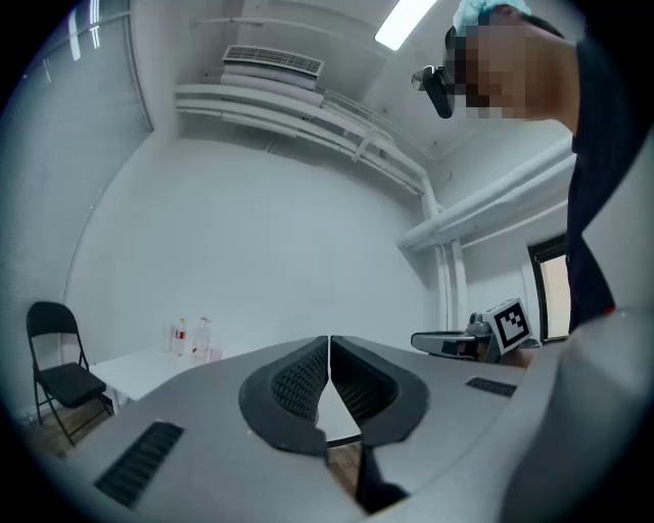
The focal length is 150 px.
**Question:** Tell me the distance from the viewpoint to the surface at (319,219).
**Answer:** 137.6 centimetres.

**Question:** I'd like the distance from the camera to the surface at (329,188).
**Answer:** 153.9 centimetres.

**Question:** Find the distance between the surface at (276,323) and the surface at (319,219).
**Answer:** 94.2 centimetres.

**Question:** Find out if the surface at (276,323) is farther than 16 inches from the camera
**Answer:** Yes.

